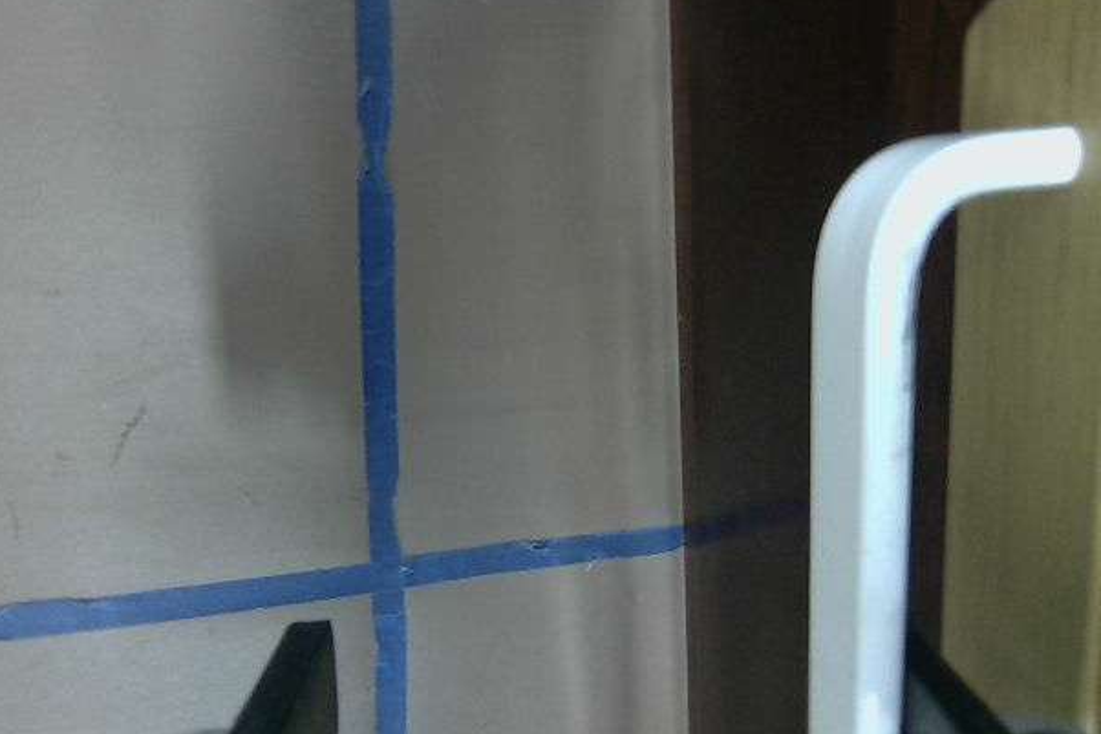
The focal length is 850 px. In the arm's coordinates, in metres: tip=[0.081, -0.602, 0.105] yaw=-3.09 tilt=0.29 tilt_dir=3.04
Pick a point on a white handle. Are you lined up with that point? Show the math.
White handle: pixel (887, 213)
Where the gripper would land: (463, 462)
Error right in the picture ~ 0.041 m
Error up in the picture ~ 0.078 m
Picture right, in the arm's axes = (cos(yaw), sin(yaw)) = (cos(-3.09), sin(-3.09)) = (-0.999, -0.052)
Picture up, in the arm's axes = (-sin(yaw), cos(yaw)) = (0.052, -0.999)
Move = error right * picture right + error up * picture up = 0.041 * (-0.999, -0.052) + 0.078 * (0.052, -0.999) = (-0.037, -0.080) m
New position = tip + move = (0.081, -0.602) + (-0.037, -0.080) = (0.044, -0.682) m
Length of the move = sqrt((-0.037)**2 + (-0.080)**2) = 0.088 m
Lined up (within 0.02 m)? 0.088 >= 0.02, so no
